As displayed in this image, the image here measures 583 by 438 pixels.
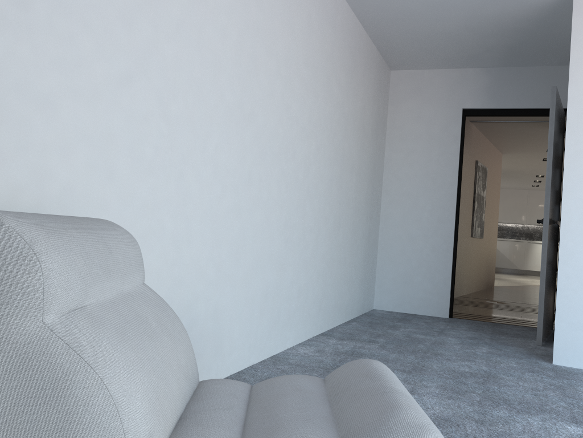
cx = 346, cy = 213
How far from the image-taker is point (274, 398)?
1145mm

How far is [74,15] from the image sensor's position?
149cm

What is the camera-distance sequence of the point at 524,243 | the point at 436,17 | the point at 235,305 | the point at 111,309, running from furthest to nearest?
the point at 524,243 > the point at 436,17 > the point at 235,305 > the point at 111,309

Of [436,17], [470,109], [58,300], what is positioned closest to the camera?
[58,300]

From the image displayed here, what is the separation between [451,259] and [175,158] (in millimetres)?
3514

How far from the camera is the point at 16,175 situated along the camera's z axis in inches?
52.7

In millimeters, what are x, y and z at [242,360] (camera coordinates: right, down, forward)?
(-539, 755, 2582)

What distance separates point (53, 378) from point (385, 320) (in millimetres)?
3855

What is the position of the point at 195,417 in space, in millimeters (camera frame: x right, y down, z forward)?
(-310, 416, 1025)

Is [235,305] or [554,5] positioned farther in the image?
[554,5]

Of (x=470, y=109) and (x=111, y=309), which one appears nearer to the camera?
(x=111, y=309)

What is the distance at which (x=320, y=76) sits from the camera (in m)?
3.38

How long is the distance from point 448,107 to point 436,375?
307cm

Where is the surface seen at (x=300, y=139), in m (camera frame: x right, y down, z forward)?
(-0.29, -0.47, 3.13)

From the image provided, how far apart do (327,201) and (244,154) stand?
1256 millimetres

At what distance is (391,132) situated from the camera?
5234 millimetres

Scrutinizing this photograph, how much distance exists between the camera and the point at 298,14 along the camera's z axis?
299 centimetres

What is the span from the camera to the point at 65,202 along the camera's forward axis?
58.9 inches

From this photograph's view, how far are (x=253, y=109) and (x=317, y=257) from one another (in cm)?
133

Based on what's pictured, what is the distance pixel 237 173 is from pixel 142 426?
1687mm

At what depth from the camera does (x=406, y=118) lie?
520 cm

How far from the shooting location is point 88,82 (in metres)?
1.55

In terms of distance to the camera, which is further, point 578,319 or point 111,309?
point 578,319
